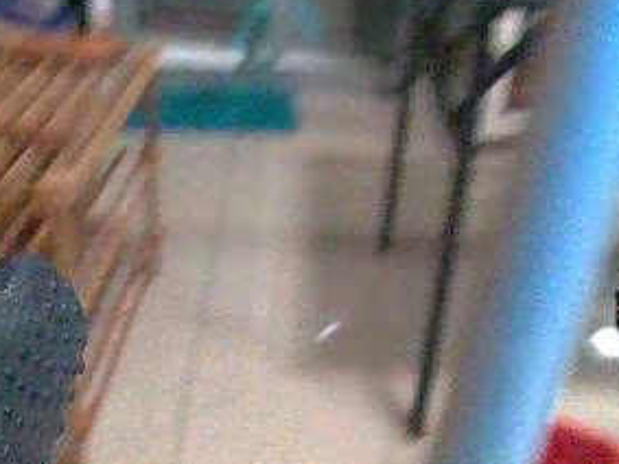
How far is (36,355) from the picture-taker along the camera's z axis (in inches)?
3.37

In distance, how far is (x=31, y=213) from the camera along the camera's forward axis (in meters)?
1.20

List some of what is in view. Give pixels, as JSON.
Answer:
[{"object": "handle", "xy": [552, 257]}]

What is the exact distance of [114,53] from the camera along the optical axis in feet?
4.37

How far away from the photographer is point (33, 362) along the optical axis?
85 millimetres
